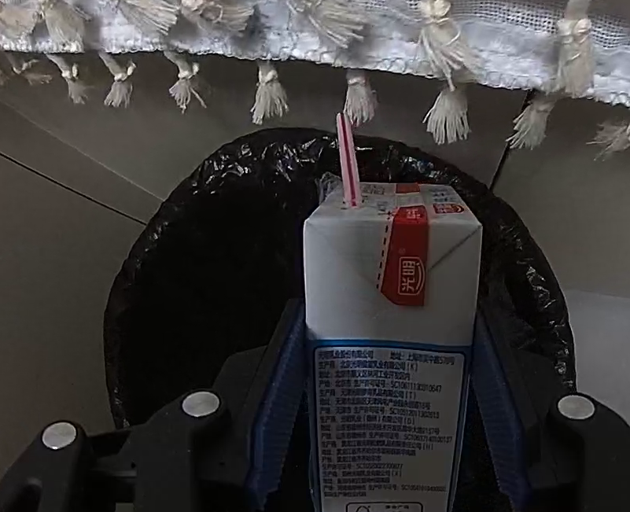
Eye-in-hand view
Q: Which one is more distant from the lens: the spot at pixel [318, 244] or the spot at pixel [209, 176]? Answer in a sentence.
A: The spot at pixel [209, 176] is further away.
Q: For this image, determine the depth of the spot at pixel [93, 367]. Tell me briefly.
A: Maybe 610 mm.
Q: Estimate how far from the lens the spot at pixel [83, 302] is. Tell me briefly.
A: Roughly 573 mm.
